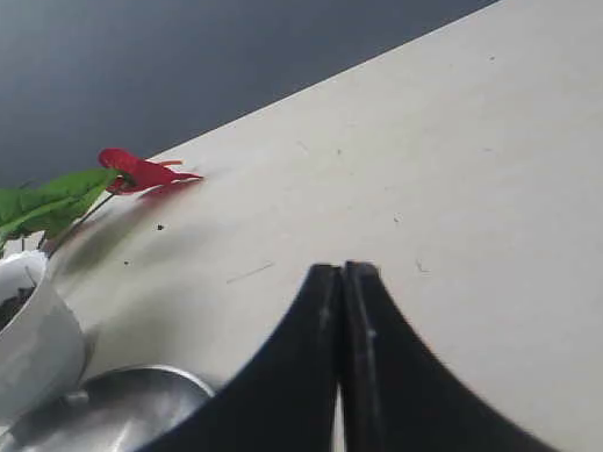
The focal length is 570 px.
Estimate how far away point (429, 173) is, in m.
0.453
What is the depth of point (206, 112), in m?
1.021
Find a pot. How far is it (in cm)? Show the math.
Position in the image: (21, 350)
Opposite edges: (31, 250), (31, 410)
Span in pixels = 410 - 250 = 160 px
Real span ≈ 11.8 cm
Depth = focal length * real span / span in pixels = 570 * 11.8 / 160 = 42.0 cm
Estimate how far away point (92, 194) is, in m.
0.592
